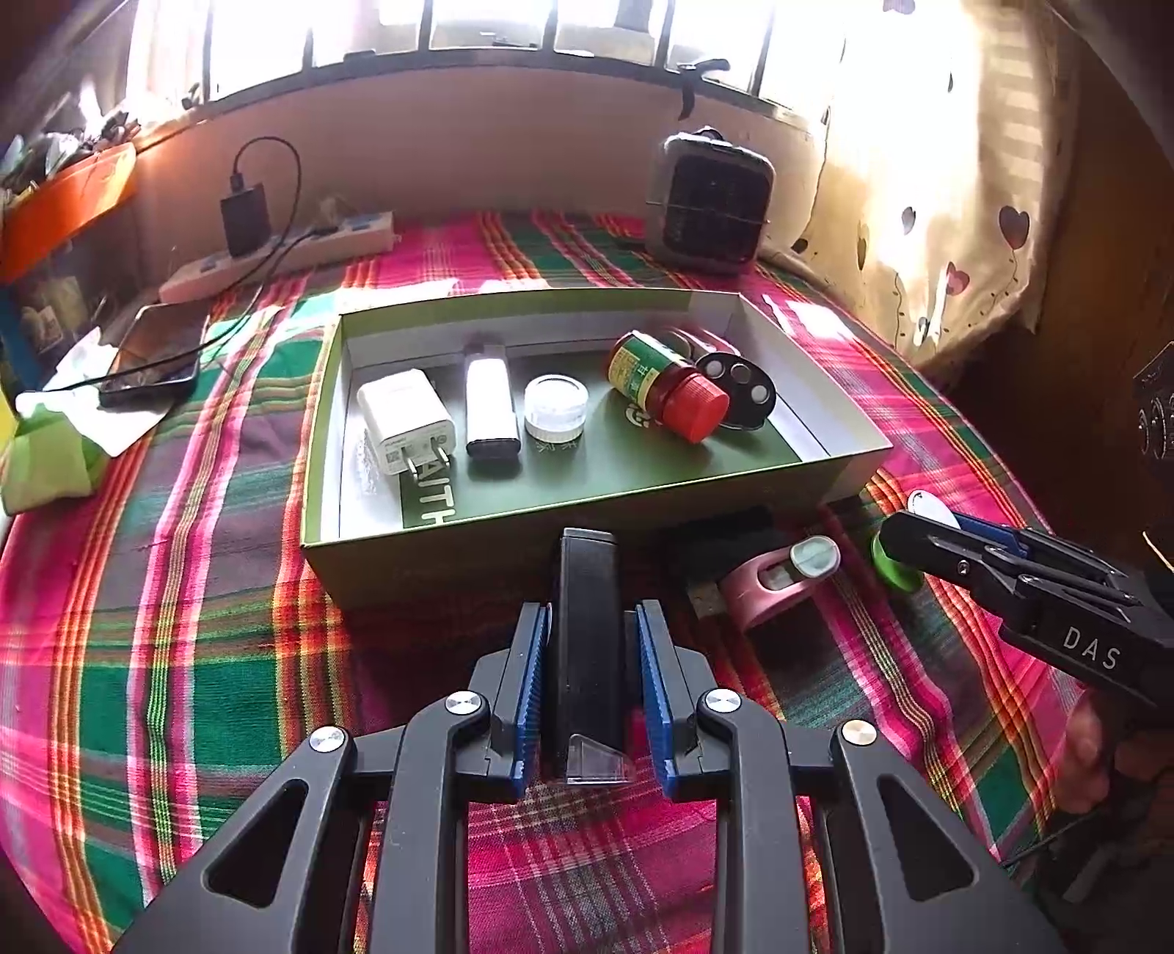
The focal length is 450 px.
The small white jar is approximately 3cm in width.
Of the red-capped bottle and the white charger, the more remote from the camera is the red-capped bottle.
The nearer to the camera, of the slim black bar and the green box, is the slim black bar.
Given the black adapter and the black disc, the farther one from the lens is the black adapter.
